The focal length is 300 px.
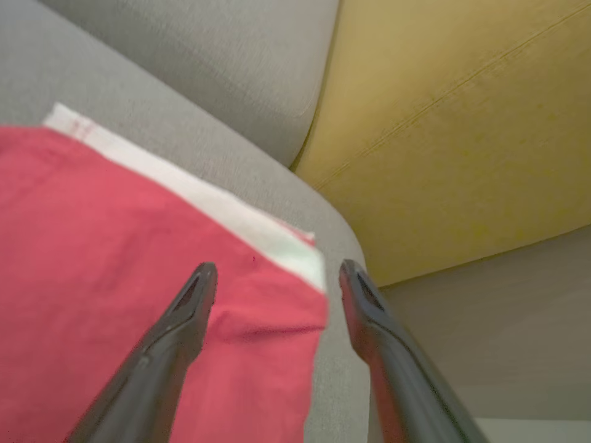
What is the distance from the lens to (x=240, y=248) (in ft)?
0.812

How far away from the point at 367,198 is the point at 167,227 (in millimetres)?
282

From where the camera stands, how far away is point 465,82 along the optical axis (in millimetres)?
318

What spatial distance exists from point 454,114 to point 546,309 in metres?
0.290

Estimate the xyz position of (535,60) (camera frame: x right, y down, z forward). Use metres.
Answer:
(0.214, -0.143, 0.288)

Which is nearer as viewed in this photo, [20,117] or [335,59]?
[20,117]

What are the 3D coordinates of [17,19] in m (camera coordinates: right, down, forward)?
(-0.211, -0.155, 0.217)

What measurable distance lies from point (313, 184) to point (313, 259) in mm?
182

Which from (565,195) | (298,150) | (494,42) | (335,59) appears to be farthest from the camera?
(335,59)

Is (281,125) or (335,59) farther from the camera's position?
(335,59)

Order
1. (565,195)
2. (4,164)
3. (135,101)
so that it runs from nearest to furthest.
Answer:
(4,164) < (135,101) < (565,195)

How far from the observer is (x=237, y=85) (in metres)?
0.395

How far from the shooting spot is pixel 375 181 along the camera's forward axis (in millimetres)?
400

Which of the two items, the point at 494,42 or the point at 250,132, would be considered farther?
the point at 250,132

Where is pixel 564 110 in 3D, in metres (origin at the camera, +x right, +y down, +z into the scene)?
(0.249, -0.103, 0.297)

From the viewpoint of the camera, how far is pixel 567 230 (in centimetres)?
39.9

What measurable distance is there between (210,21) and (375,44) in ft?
0.807

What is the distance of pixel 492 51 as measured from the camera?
12.08 inches

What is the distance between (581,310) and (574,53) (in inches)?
11.69

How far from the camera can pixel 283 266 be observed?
268mm

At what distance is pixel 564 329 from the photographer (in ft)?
1.257

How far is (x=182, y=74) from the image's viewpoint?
1.179 feet

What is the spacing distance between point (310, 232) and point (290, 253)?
56 millimetres
